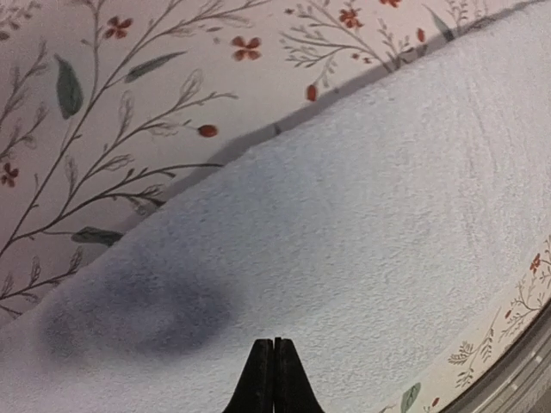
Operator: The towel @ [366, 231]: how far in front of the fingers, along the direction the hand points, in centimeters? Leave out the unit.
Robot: 5.4
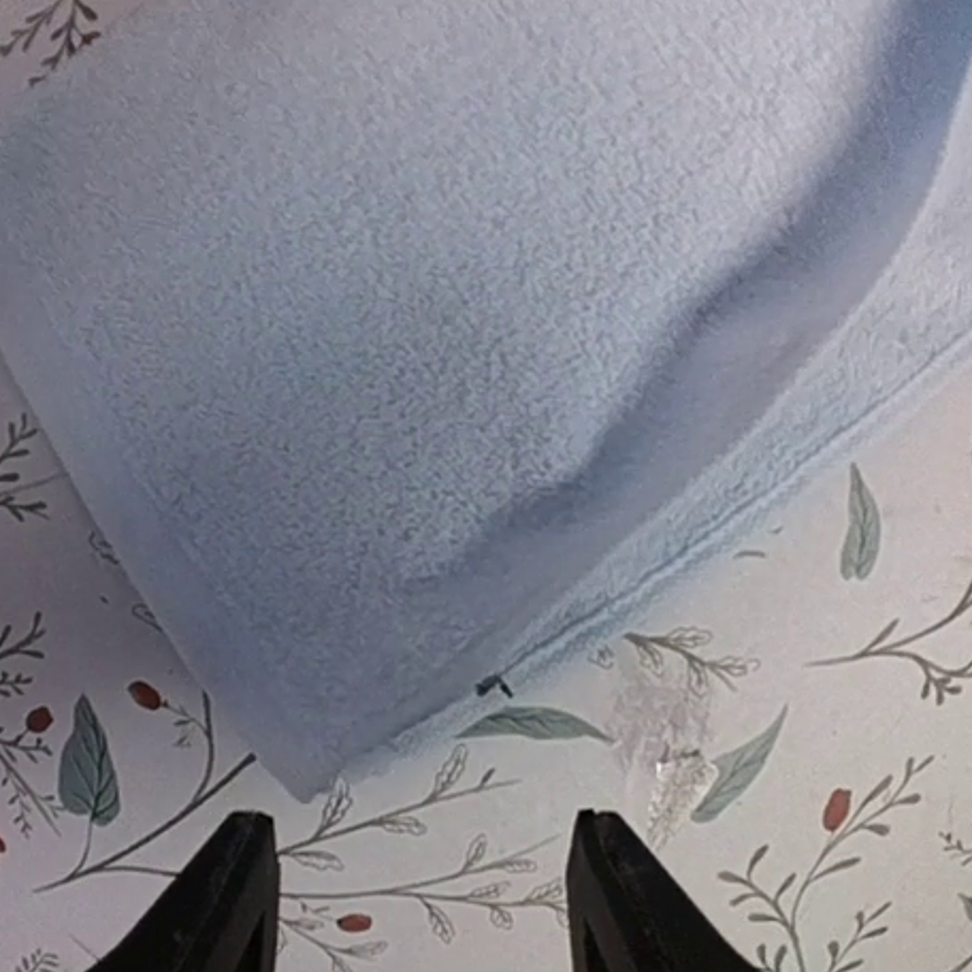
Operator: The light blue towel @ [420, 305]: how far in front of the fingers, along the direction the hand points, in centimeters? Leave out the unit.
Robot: 7.9
